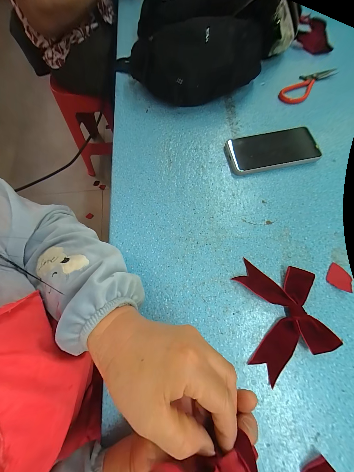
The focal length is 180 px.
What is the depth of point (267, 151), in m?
0.32
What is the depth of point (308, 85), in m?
0.37
